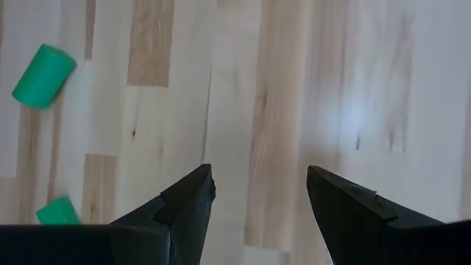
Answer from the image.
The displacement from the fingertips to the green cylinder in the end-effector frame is 198 mm left, 33 mm up and 147 mm forward.
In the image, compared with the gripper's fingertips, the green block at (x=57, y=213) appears lower.
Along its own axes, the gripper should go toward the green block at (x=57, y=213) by 196 mm left and 106 mm down.
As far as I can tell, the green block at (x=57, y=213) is 243 mm from the camera.
